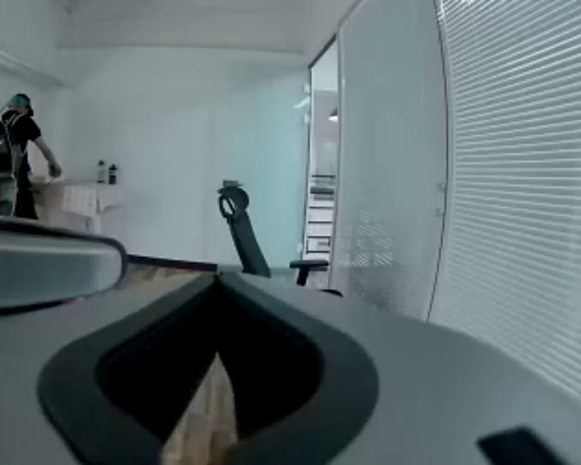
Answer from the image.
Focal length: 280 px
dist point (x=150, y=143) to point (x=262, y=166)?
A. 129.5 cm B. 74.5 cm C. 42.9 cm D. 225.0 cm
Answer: A
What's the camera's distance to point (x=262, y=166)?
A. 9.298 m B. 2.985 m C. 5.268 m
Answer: B
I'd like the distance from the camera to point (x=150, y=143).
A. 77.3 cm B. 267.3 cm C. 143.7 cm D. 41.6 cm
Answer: B
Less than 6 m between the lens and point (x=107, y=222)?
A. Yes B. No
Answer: A
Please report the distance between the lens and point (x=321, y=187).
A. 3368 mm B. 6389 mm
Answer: A
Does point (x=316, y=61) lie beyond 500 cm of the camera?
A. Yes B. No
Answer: B
